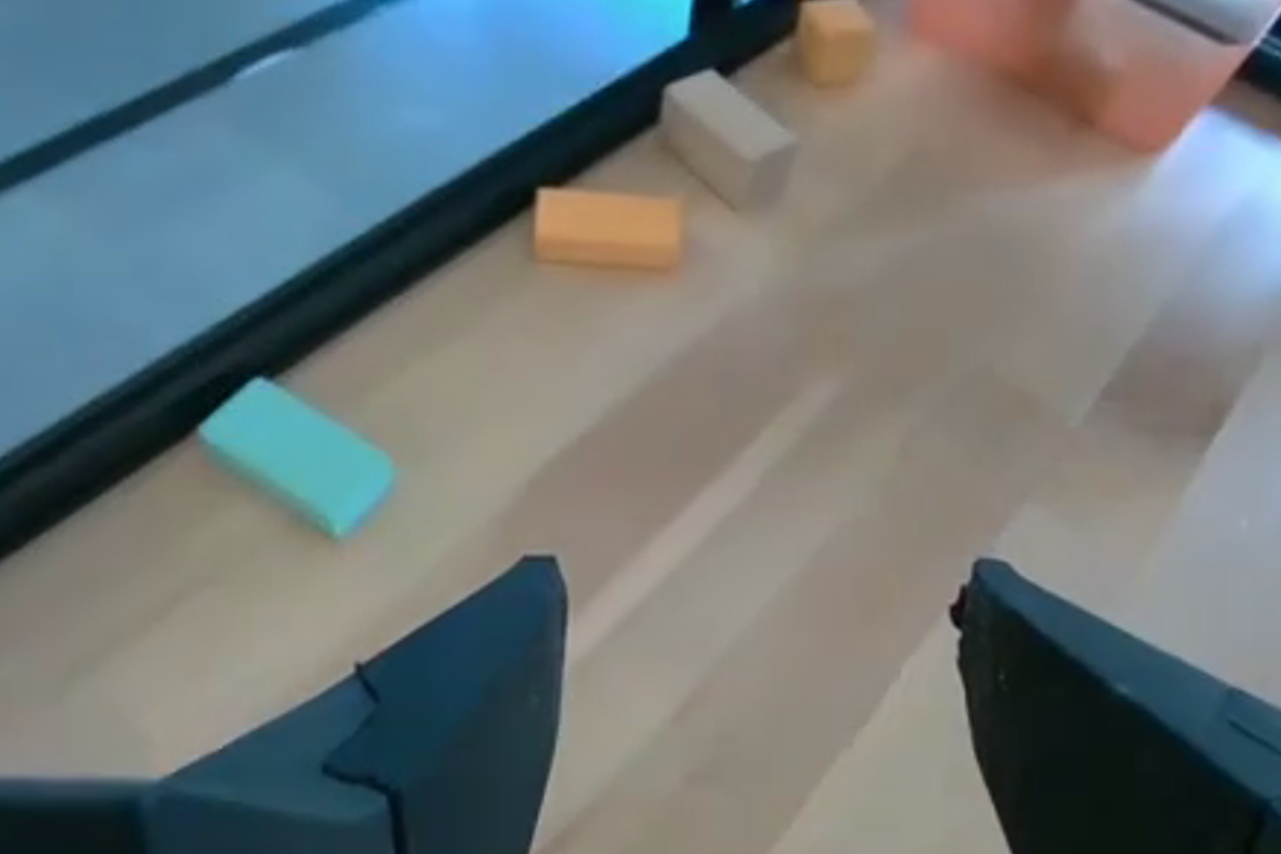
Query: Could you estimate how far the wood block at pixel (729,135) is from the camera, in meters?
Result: Around 0.425 m.
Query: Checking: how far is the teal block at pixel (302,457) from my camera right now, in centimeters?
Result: I'd say 32.0 cm.
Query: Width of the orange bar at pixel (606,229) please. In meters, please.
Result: The orange bar at pixel (606,229): about 0.033 m.
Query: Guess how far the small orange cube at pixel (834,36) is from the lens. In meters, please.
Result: That's 0.483 m.
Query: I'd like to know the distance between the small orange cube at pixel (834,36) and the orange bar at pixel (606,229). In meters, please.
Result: Straight line: 0.181 m.
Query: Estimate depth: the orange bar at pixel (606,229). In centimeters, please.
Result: The orange bar at pixel (606,229) sits about 40.2 cm away.
